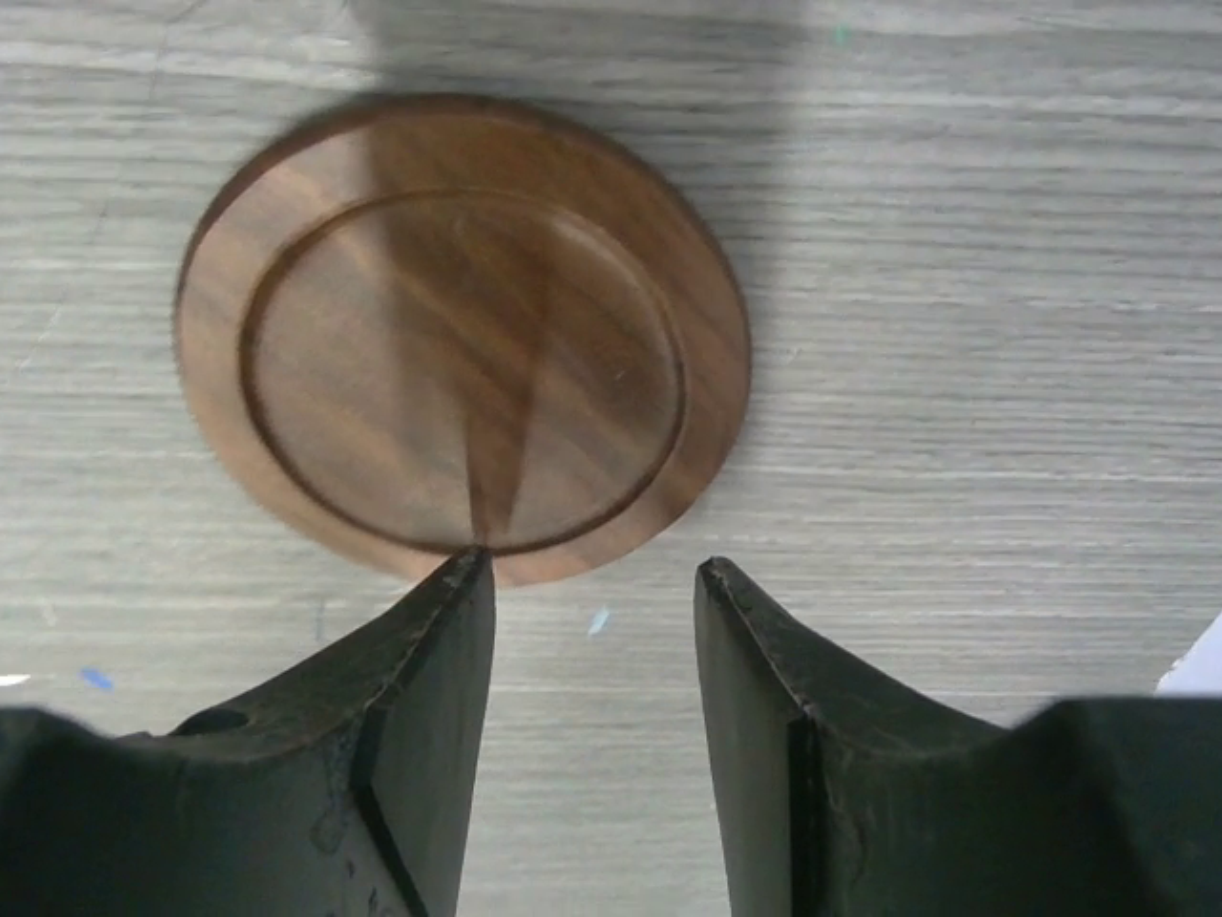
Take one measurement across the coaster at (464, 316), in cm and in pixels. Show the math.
Physical span ≈ 8.7 cm
Edges: (176, 315), (749, 361)
Span in pixels = √((749 - 176)² + (361 - 315)²) = 575 px
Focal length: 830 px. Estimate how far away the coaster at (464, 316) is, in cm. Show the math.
Distance from the camera = focal length × physical span / span in pixels = 830 × 8.7 / 575 = 12.6 cm
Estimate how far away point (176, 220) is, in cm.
11.8
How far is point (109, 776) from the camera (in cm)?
4.2
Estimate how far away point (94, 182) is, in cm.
11.4
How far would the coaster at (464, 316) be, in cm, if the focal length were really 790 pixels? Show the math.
Distance from the camera = focal length × physical span / span in pixels = 790 × 8.7 / 575 = 12.0 cm
